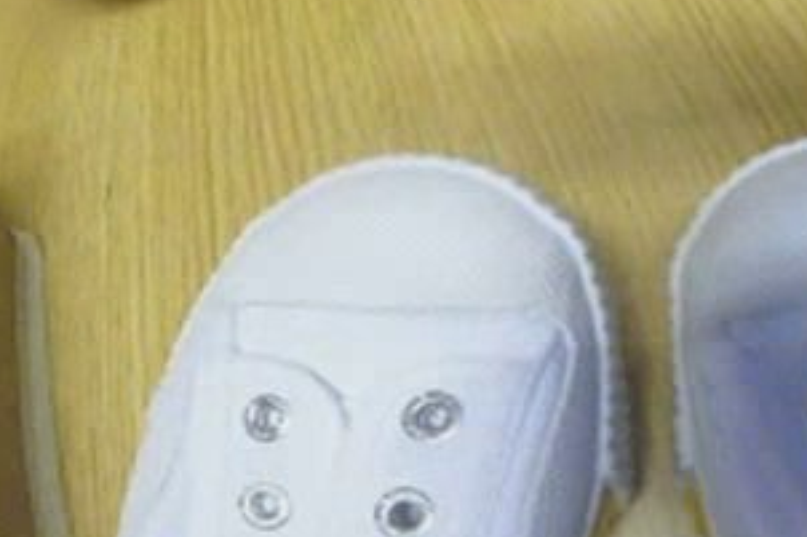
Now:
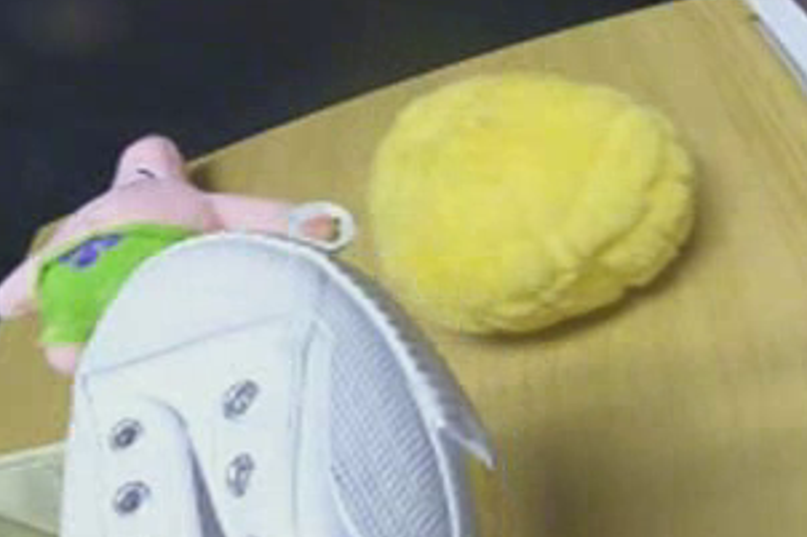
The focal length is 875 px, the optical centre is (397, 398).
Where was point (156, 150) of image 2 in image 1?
out of view
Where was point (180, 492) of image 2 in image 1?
moved
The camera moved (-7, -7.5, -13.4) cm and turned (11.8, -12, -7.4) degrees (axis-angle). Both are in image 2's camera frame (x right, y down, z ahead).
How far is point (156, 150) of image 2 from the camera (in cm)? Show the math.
Match in image 1: out of view, so can't triangulate
Depth ~ 66.8 cm
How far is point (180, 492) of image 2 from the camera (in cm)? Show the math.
Match in image 1: it moved, so can't triangulate
Depth ~ 14.9 cm
